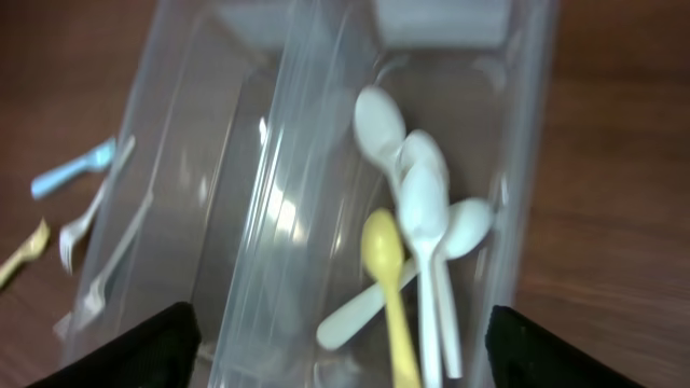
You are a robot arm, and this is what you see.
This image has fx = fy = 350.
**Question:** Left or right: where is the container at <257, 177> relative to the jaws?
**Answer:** Left.

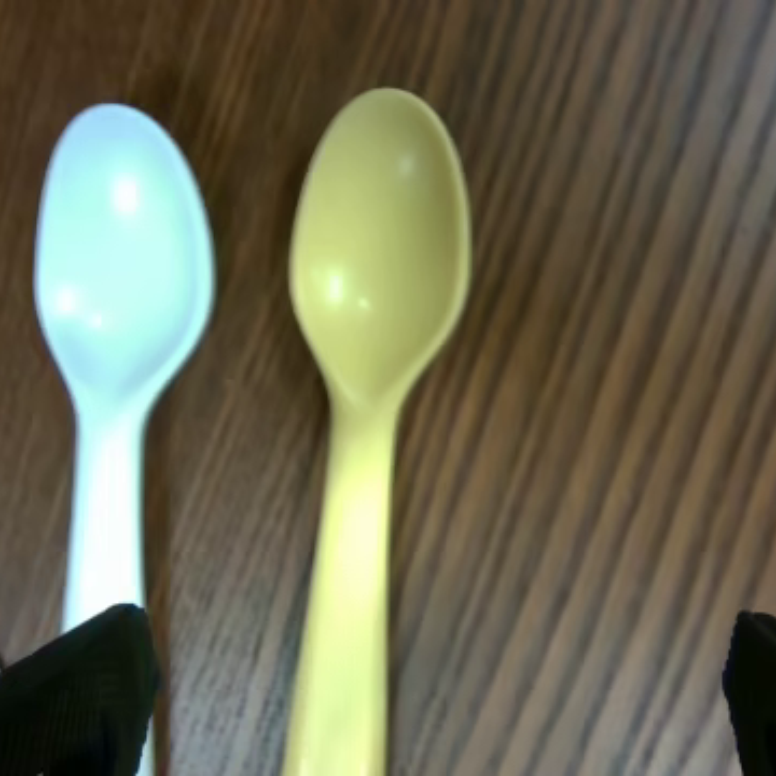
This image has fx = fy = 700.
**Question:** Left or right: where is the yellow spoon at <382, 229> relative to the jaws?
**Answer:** Left.

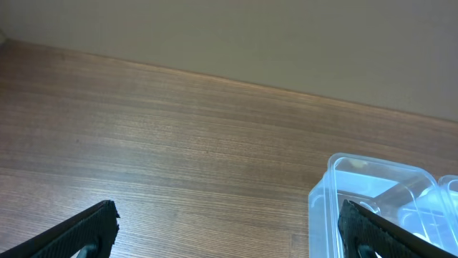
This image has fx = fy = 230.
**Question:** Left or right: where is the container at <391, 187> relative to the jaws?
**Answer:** Right.

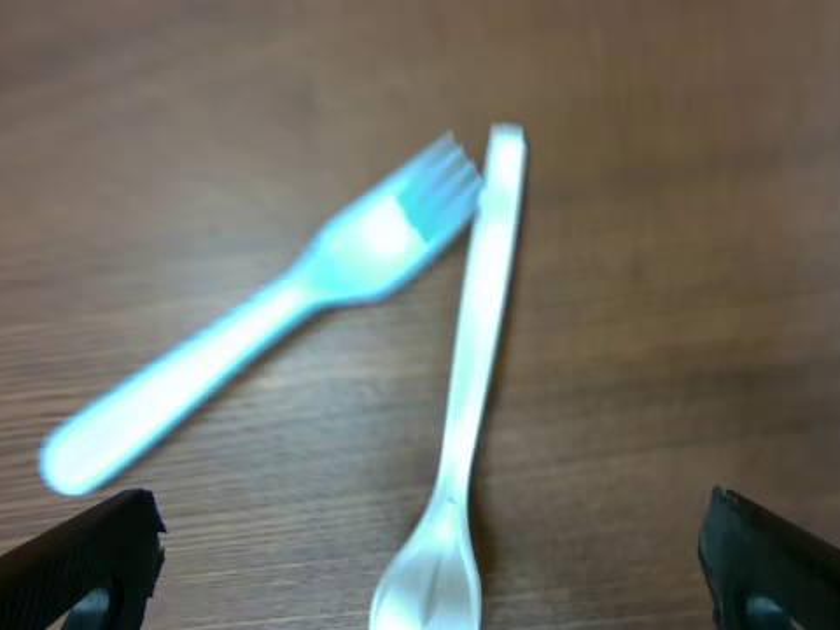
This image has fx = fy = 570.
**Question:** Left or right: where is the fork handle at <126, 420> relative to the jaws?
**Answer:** Left.

